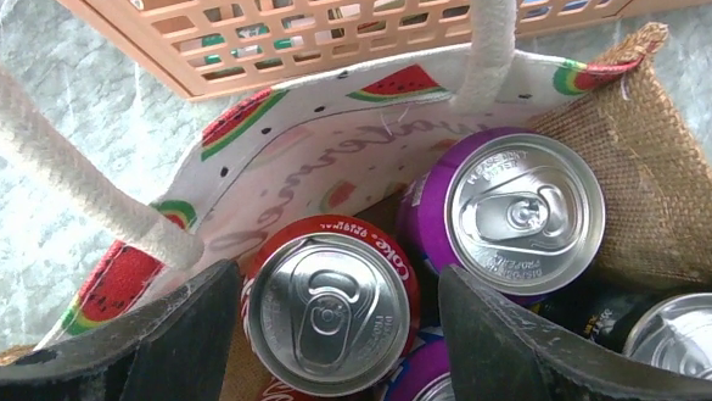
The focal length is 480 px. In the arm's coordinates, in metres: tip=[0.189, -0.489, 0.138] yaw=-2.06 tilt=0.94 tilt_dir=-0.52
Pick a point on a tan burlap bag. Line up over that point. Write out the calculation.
Tan burlap bag: pixel (637, 165)
Spot straight below the gripper: (346, 275)
Offset right in the picture ≈ 0.088 m
Offset up in the picture ≈ 0.034 m
Picture right, in the arm's axes = (cos(yaw), sin(yaw)) = (cos(-2.06), sin(-2.06)) = (-0.470, -0.883)
Picture up, in the arm's axes = (-sin(yaw), cos(yaw)) = (0.883, -0.470)
Move = offset right · picture right + offset up · picture up = 0.088 · (-0.470, -0.883) + 0.034 · (0.883, -0.470) = (-0.011, -0.094) m
New position = tip + move = (0.189, -0.489) + (-0.011, -0.094) = (0.178, -0.583) m
Length of the move = √((-0.011)² + (-0.094)²) = 0.095 m
Already lined up (within 0.02 m)? 0.095 ≥ 0.02, so no
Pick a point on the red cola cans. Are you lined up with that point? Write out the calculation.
Red cola cans: pixel (330, 313)
Spot straight below the gripper: (346, 275)
Offset right in the picture ≈ -0.005 m
Offset up in the picture ≈ -0.013 m
Picture right, in the arm's axes = (cos(yaw), sin(yaw)) = (cos(-2.06), sin(-2.06)) = (-0.470, -0.883)
Picture up, in the arm's axes = (-sin(yaw), cos(yaw)) = (0.883, -0.470)
Move = offset right · picture right + offset up · picture up = -0.005 · (-0.470, -0.883) + (-0.013) · (0.883, -0.470) = (-0.009, 0.011) m
New position = tip + move = (0.189, -0.489) + (-0.009, 0.011) = (0.180, -0.478) m
Length of the move = √((-0.009)² + 0.011²) = 0.014 m
Lined up (within 0.02 m)? 0.014 < 0.02, so yes
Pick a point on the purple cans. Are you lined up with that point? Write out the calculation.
Purple cans: pixel (515, 213)
Spot straight below the gripper: (346, 275)
Offset right in the picture ≈ 0.055 m
Offset up in the picture ≈ 0.020 m
Picture right, in the arm's axes = (cos(yaw), sin(yaw)) = (cos(-2.06), sin(-2.06)) = (-0.470, -0.883)
Picture up, in the arm's axes = (-sin(yaw), cos(yaw)) = (0.883, -0.470)
Move = offset right · picture right + offset up · picture up = 0.055 · (-0.470, -0.883) + 0.020 · (0.883, -0.470) = (-0.008, -0.058) m
New position = tip + move = (0.189, -0.489) + (-0.008, -0.058) = (0.181, -0.547) m
Length of the move = √((-0.008)² + (-0.058)²) = 0.059 m
Lined up (within 0.02 m)? 0.059 ≥ 0.02, so no
